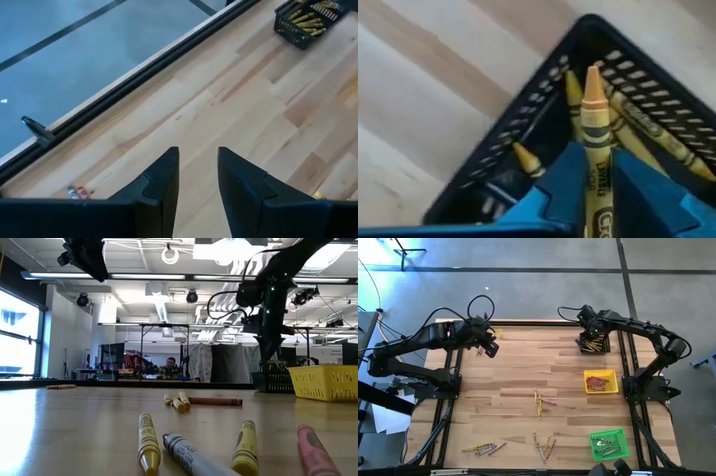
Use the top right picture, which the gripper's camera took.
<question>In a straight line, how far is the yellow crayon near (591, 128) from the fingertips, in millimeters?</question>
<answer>15</answer>
